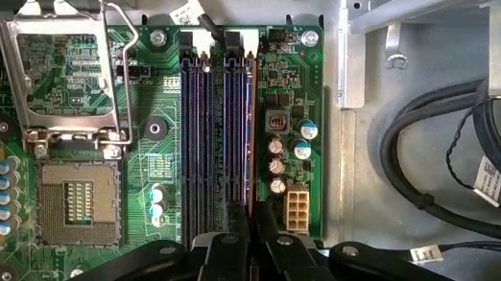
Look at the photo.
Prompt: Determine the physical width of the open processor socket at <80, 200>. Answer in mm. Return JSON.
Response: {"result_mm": 40}

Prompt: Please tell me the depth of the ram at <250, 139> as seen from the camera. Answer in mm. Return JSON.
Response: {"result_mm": 171}

